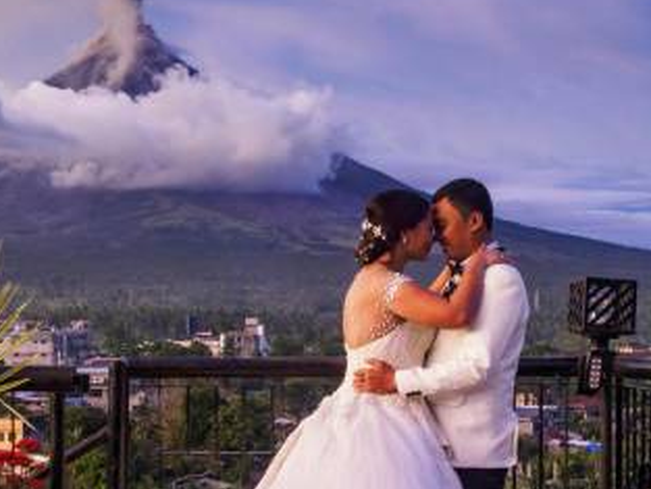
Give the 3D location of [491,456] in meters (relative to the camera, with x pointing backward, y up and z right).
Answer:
(-3.77, -0.66, 0.51)

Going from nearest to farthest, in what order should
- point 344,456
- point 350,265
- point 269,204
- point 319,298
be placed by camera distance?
point 344,456 < point 319,298 < point 350,265 < point 269,204

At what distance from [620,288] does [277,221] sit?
2207 inches

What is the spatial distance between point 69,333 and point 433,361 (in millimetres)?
18879

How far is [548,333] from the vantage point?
28438mm

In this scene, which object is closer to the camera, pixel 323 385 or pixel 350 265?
pixel 323 385

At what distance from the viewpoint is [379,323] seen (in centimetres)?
373

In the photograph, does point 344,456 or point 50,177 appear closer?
point 344,456

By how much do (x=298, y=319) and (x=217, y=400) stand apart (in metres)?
31.5

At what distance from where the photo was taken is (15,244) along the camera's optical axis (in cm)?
5642

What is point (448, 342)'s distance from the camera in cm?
375

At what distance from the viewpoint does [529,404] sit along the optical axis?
5.25 m

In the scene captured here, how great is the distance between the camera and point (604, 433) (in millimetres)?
4530

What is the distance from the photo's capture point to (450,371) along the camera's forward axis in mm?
3610

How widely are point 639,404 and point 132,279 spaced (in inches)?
1735

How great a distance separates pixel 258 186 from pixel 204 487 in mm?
65573

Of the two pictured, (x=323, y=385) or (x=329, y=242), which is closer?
(x=323, y=385)

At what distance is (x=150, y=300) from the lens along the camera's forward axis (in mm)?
43398

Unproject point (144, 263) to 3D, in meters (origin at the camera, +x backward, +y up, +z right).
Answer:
(-51.52, -0.80, -7.58)

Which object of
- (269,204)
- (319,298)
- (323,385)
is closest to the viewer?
(323,385)

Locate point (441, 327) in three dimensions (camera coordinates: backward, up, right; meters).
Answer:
(-3.69, -0.25, 0.35)

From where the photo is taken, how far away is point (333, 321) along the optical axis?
3444 centimetres

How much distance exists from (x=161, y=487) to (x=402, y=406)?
1.40 metres
